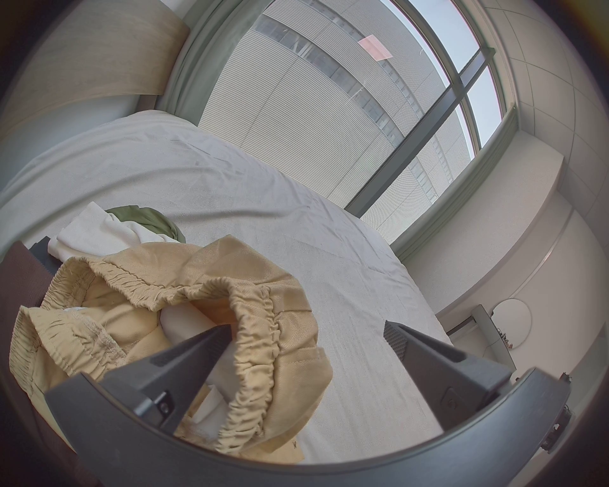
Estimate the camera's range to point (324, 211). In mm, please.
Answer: Around 855 mm
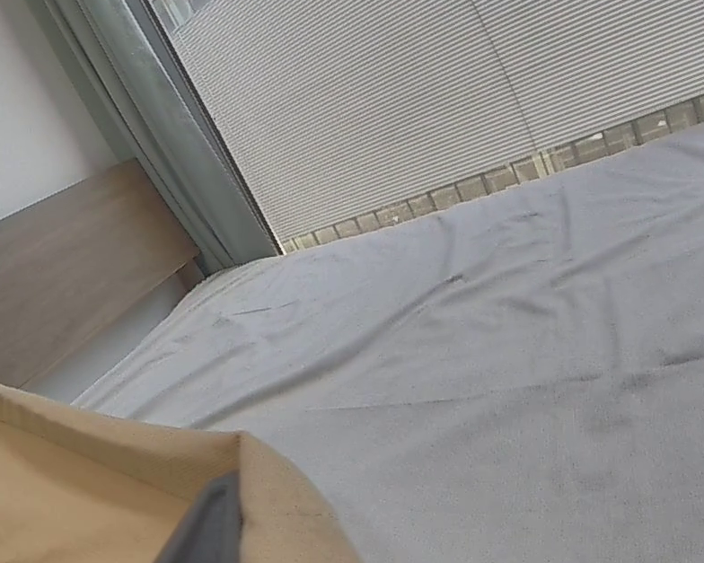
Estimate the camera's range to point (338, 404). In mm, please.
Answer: Around 610 mm
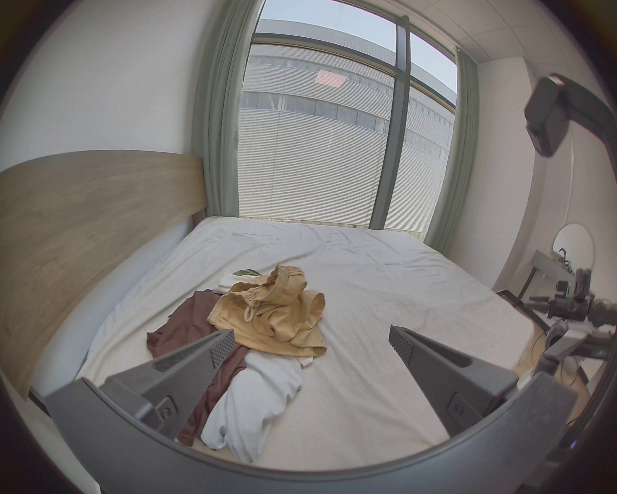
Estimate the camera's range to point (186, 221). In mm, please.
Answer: Around 1026 mm
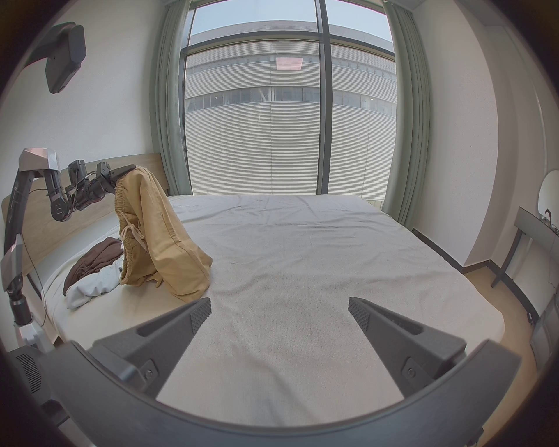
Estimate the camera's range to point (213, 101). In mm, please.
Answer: Around 1184 mm
